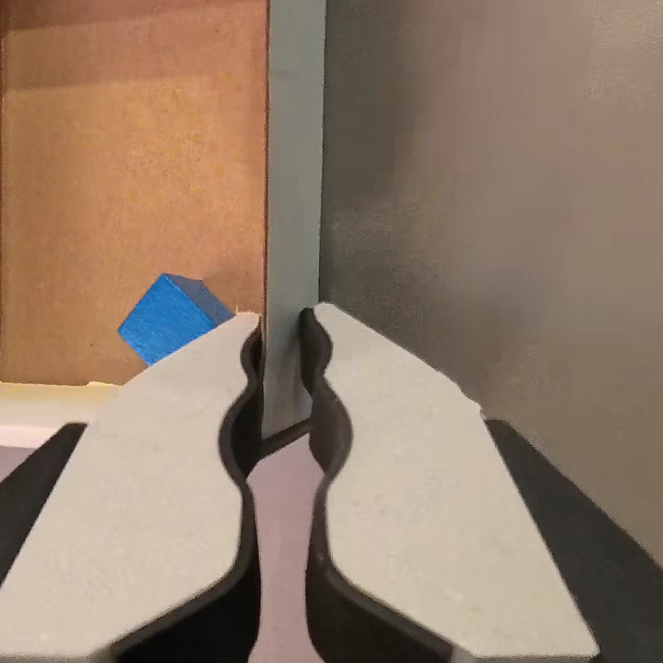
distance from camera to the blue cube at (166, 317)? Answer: About 15.1 cm
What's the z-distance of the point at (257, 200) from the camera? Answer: About 16.7 cm
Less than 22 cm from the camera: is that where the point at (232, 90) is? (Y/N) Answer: Y
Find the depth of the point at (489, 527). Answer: About 7.7 cm
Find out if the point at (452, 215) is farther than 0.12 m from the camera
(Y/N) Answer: Y
